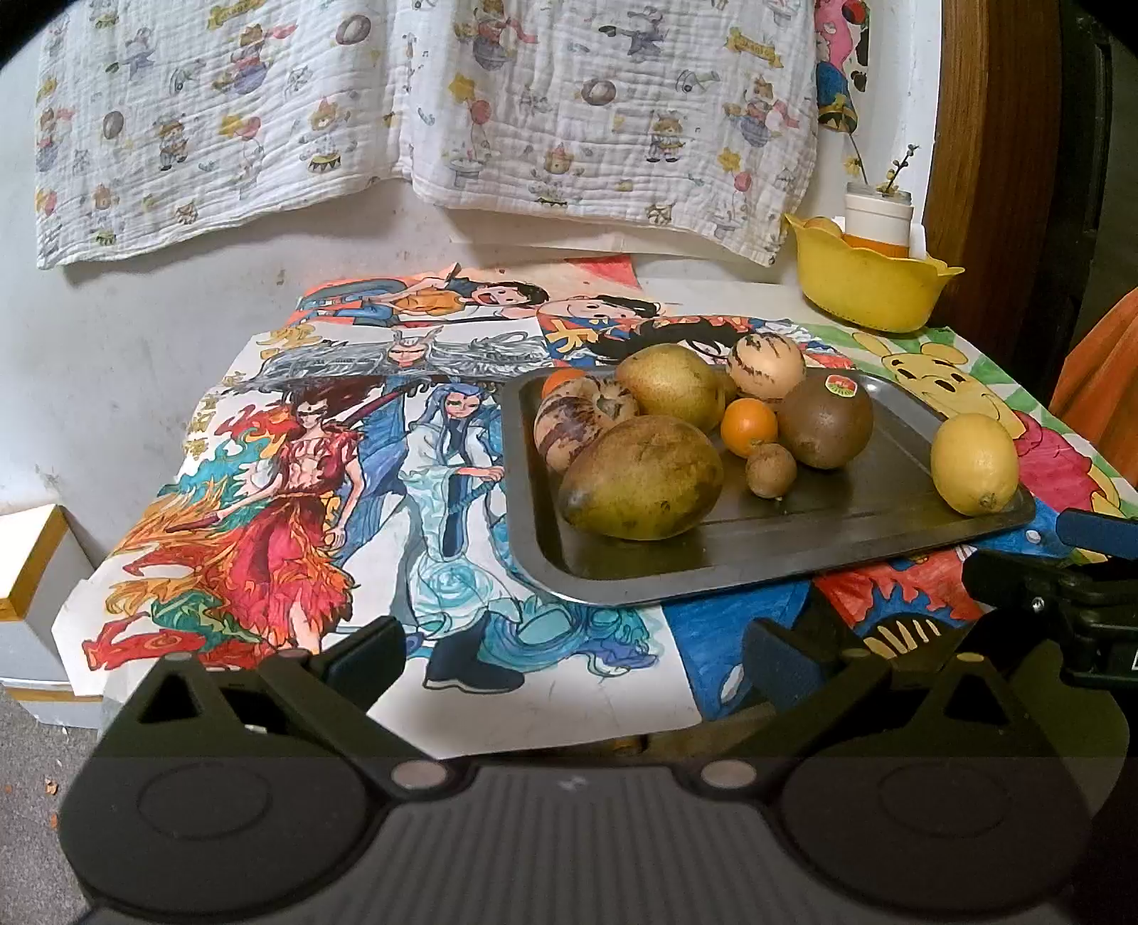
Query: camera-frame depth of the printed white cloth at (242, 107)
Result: 357 mm
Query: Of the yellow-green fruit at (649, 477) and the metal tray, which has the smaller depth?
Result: the yellow-green fruit
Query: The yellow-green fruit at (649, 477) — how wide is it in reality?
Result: 60 mm
